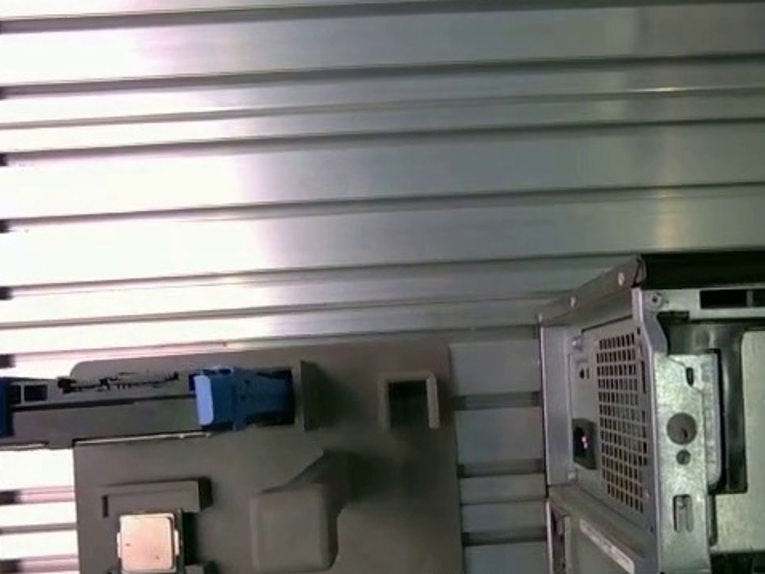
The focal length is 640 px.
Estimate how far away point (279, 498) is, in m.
0.23
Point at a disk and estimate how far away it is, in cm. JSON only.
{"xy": [108, 406], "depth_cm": 21.2}
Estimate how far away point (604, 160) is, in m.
0.38
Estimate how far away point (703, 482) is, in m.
0.20
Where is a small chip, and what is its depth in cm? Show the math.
Location: (148, 542)
Edges: (117, 544), (180, 544)
Span in pixels = 180 - 117 = 63 px
True span ≈ 3.4 cm
Distance = focal length * true span / span in pixels = 640 * 3.4 / 63 = 34.5 cm
